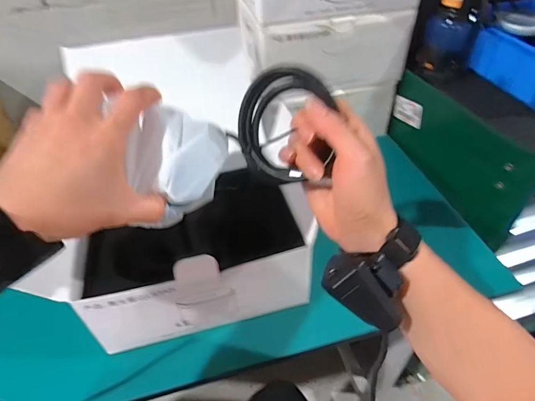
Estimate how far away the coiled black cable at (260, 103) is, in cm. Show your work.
Opposite edges: (282, 65), (282, 184)
Real size ≈ 9.8 cm
Apparent size = 184 − 65 = 119 px
Focal length ≈ 370 px
Depth = focal length × real size / apparent size = 370 × 9.8 / 119 = 30.5 cm
